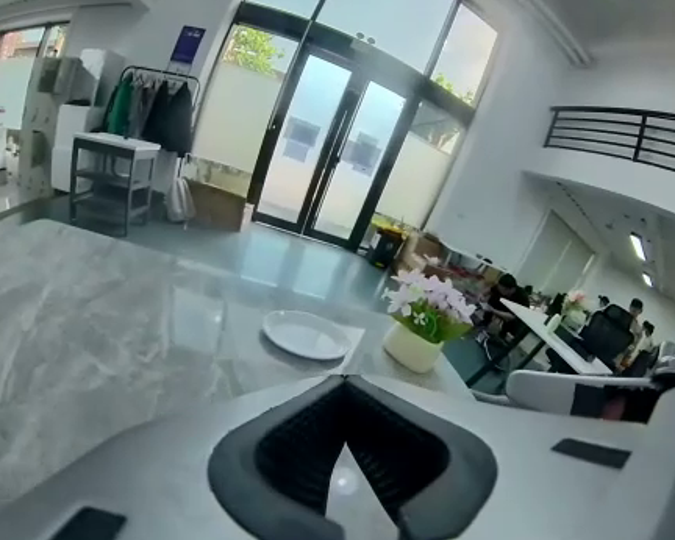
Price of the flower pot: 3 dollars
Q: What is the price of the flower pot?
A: 3 dollars
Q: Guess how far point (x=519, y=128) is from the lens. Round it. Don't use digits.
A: nine feet
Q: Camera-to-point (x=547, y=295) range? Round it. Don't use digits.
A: fourteen feet
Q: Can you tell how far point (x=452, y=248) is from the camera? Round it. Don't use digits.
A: ten feet
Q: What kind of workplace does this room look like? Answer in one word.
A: Office
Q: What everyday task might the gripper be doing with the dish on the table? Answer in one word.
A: Tableware-setting
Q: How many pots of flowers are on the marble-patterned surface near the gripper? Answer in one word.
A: One
